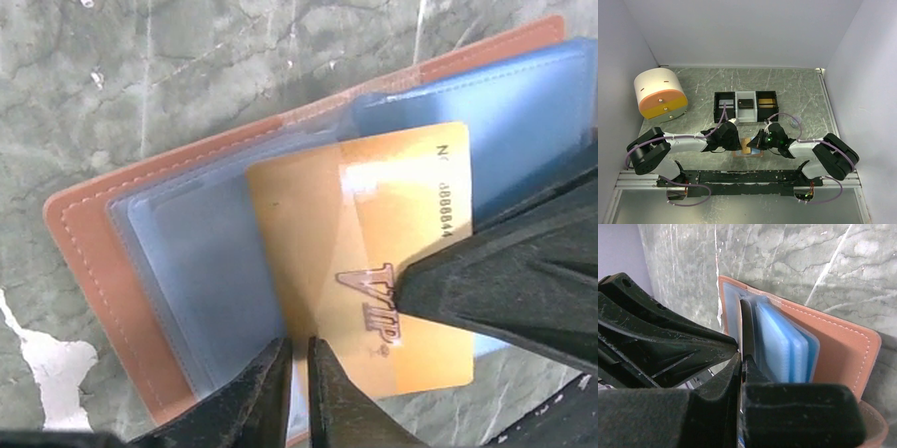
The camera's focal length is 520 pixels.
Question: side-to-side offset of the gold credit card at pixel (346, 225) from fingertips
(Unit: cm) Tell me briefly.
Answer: Approximately 0.6 cm right.

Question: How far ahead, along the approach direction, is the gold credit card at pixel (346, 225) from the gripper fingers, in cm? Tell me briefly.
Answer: 2.0 cm along the approach axis.

